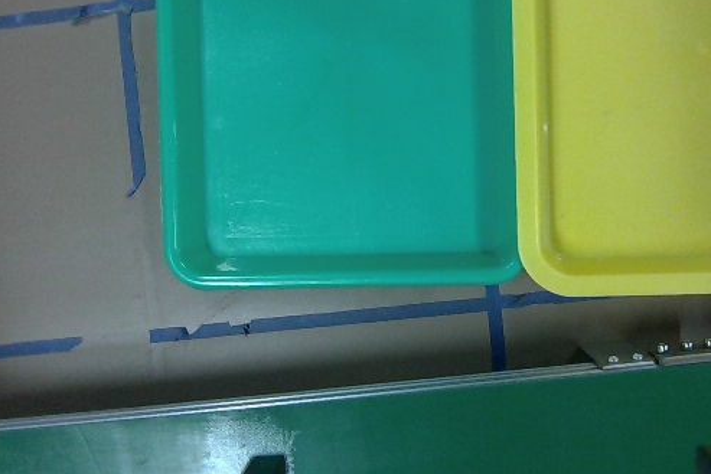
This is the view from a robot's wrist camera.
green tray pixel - (335, 79)
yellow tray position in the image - (694, 79)
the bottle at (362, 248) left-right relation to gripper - Bottle not visible.
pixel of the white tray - Not in the image.
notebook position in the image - Not in this picture.
